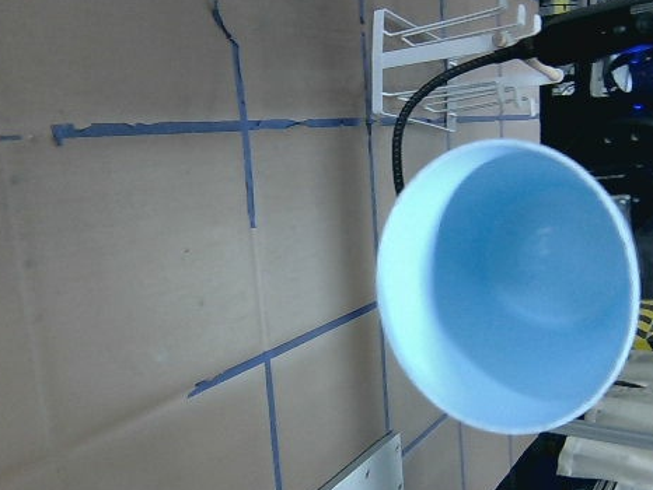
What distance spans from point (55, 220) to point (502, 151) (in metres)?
0.398

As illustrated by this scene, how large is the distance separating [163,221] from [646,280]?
1.434 feet

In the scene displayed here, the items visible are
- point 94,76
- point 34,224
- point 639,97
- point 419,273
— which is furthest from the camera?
point 94,76

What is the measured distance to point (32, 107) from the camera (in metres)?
0.474

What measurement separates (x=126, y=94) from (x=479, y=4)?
77.3 centimetres

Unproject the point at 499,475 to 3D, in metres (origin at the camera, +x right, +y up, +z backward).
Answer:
(0.351, -0.468, -1.288)

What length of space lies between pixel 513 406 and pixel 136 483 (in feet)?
1.499

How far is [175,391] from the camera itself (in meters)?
0.589

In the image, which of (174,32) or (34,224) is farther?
(174,32)

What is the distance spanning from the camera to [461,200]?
0.205 metres

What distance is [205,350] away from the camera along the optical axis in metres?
0.618

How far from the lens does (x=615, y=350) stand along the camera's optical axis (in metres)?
0.182

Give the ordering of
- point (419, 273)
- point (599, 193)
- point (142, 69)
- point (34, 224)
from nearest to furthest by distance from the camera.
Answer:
1. point (599, 193)
2. point (419, 273)
3. point (34, 224)
4. point (142, 69)

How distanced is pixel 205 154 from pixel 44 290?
199mm

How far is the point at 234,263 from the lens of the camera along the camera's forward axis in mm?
648

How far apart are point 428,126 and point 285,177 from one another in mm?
346

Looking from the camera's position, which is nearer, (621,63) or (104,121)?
(621,63)

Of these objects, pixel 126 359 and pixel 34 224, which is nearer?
pixel 34 224

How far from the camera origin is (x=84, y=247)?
1.675ft

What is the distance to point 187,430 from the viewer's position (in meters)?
0.600

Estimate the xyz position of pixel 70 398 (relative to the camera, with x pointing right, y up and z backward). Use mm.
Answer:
(-198, -119, -502)

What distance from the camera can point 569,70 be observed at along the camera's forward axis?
0.353m

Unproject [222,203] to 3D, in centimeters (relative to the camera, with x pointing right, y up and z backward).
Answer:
(-10.1, 4.0, -63.2)
